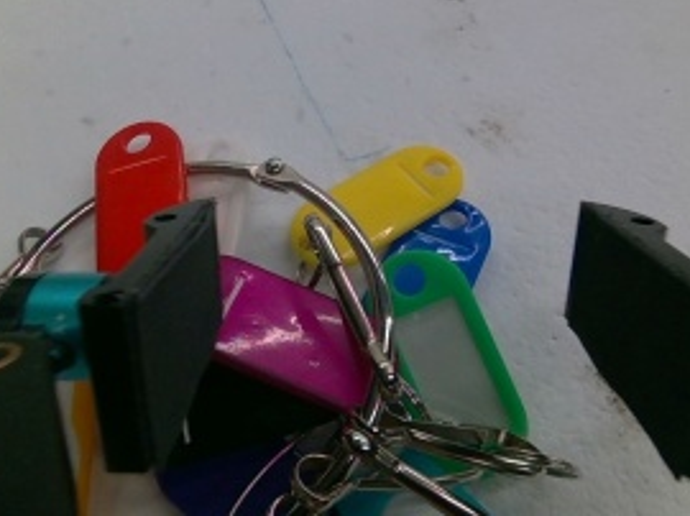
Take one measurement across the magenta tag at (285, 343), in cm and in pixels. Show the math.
True size ~ 1.9 cm
Edge pixels: (270, 381), (309, 290)
Size in pixels = sqrt((309 - 270)**2 + (381 - 290)**2) = 99 px
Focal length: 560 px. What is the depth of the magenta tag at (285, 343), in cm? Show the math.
Distance from the camera = focal length * true size / size in pixels = 560 * 1.9 / 99 = 10.7 cm
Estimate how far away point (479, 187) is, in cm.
15.0
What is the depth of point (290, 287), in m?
0.112
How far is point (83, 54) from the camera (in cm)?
16.8
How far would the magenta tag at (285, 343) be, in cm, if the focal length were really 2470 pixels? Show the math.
Distance from the camera = focal length * true size / size in pixels = 2470 * 1.9 / 99 = 47.4 cm
